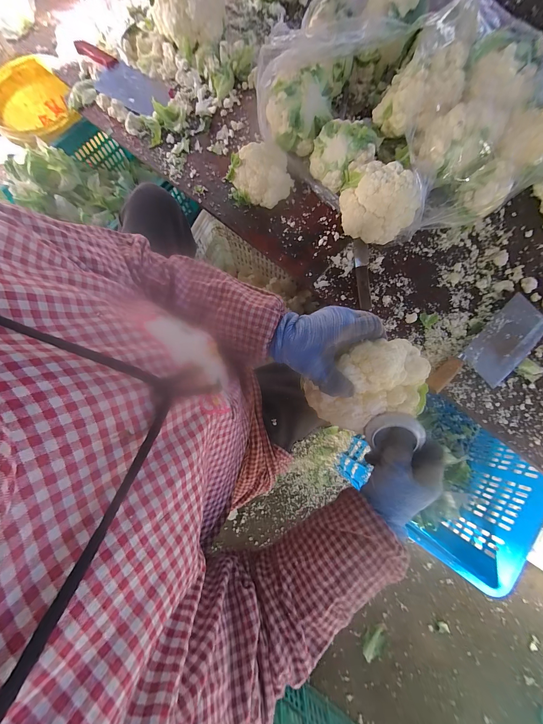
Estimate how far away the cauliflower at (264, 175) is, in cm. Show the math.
Edge pixels: (261, 141), (262, 207)
Physical size ≈ 14.0 cm
Size in pixels = √((262 − 261)² + (207 − 141)²) = 66 px
Focal length ≈ 250 px
Depth = focal length × physical size ÷ size in pixels = 250 × 14.0 ÷ 66 = 53.0 cm
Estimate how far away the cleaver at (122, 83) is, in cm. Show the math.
Edge pixels: (74, 43), (170, 97)
Physical size ≈ 27.4 cm
Size in pixels = √((170 − 74)² + (97 − 43)²) = 110 px
Depth = focal length × physical size ÷ size in pixels = 250 × 27.4 ÷ 110 = 62.3 cm
